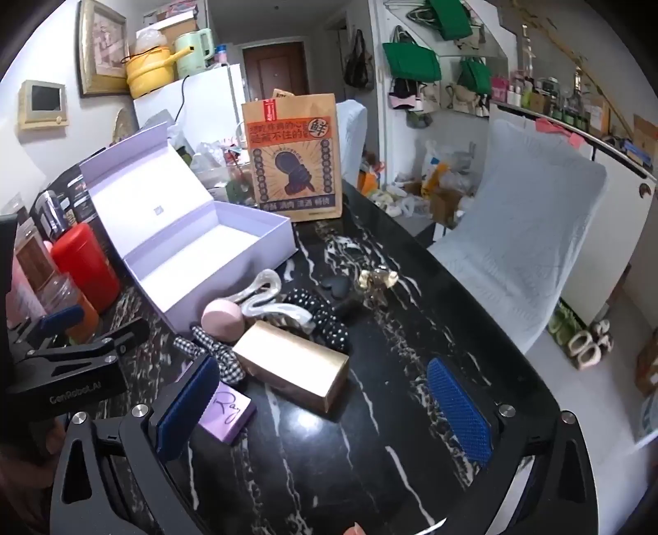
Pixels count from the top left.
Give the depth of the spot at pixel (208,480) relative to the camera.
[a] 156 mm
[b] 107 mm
[a] 156 mm
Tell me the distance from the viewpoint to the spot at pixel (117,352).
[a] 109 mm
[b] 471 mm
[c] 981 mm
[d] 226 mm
[a] 109 mm
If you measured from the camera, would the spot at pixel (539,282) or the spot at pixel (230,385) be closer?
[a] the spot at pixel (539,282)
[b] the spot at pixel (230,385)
[b] the spot at pixel (230,385)
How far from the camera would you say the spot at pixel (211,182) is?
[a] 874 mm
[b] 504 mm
[b] 504 mm
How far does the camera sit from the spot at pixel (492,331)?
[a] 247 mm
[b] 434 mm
[a] 247 mm
